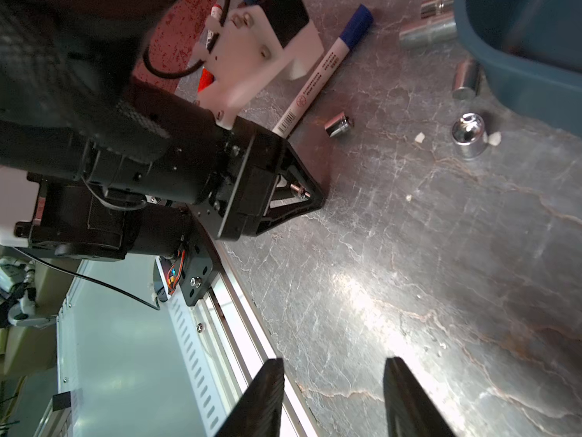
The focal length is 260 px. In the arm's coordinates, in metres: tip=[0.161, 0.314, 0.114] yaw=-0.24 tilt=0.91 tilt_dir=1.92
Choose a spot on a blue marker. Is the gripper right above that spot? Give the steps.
Blue marker: at (361, 20)
Spot straight below the gripper: (420, 340)
Gap right in the image ~ -0.027 m
Gap up in the image ~ 0.255 m
Image right, in the arm's axes = (cos(yaw), sin(yaw)) = (cos(-0.24), sin(-0.24)) = (0.971, -0.238)
Image up, in the arm's axes = (-sin(yaw), cos(yaw)) = (0.238, 0.971)
Move = gap right * image right + gap up * image up = -0.027 * (0.971, -0.238) + 0.255 * (0.238, 0.971) = (0.034, 0.254) m
Goal = tip + move = (0.161, 0.314) + (0.034, 0.254) = (0.195, 0.568) m
Distance to move = sqrt(0.034**2 + 0.254**2) = 0.256 m
Lined up (within 0.02 m)? 0.256 >= 0.02, so no
